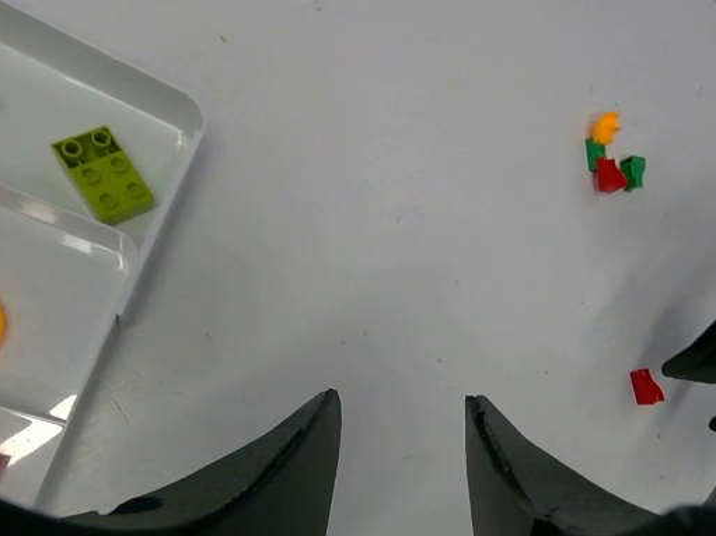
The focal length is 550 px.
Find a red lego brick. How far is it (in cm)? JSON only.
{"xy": [646, 391], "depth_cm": 49.8}
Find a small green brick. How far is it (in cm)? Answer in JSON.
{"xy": [98, 168], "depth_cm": 30.5}
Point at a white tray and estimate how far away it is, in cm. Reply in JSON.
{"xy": [62, 272], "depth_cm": 30.3}
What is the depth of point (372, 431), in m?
0.380
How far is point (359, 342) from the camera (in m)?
0.385
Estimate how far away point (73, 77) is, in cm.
31.8
